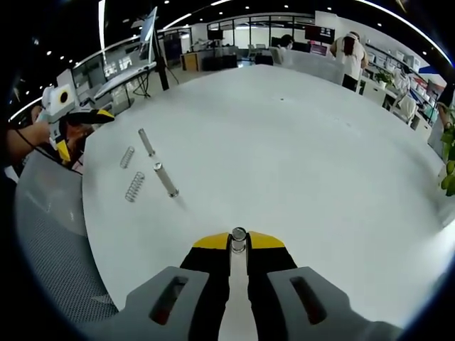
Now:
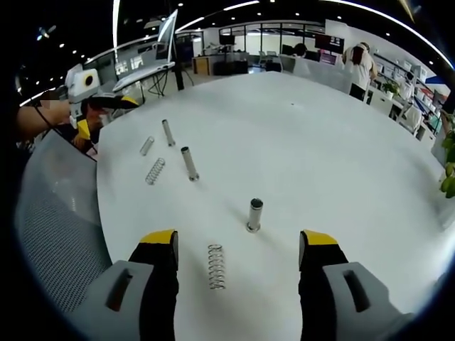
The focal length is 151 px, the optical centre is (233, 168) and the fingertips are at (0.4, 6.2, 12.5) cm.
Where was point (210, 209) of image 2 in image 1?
[189, 228]
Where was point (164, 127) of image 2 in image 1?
[141, 137]
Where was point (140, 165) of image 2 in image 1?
[121, 179]
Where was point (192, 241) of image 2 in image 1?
[171, 256]
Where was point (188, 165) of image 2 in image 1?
[165, 181]
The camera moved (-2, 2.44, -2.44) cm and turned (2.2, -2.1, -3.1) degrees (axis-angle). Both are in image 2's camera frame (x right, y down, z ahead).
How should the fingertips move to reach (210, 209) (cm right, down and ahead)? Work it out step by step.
Match in image 1: (189, 228)
Lens distortion: too large to triangulate
Depth by eye ~ 19.2 cm
Right of the camera ~ -3.1 cm
Down from the camera ~ 5.5 cm
Offset = (right, down, depth) - fingertips = (-3.1, 5.5, 19.2) - (0.4, 6.2, 12.5) = (-3.5, -0.7, 6.7) cm
Between the fingers? no
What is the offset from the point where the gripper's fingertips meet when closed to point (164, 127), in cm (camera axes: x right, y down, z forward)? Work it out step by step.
Match in image 1: (141, 137)
Lens distortion: too large to triangulate
Depth by eye ~ 26.6 cm
Right of the camera ~ -13.6 cm
Down from the camera ~ -8.0 cm
Offset = (right, down, depth) - fingertips = (-13.6, -8.0, 26.6) - (0.4, 6.2, 12.5) = (-14.0, -14.2, 14.1) cm
Between the fingers? no
